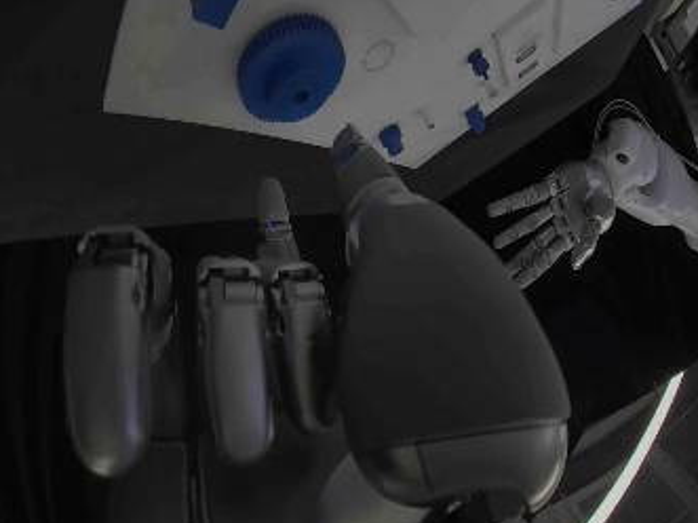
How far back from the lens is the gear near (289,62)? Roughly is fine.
I'd estimate 0.13 m.
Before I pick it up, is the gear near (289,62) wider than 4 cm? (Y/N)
Y.
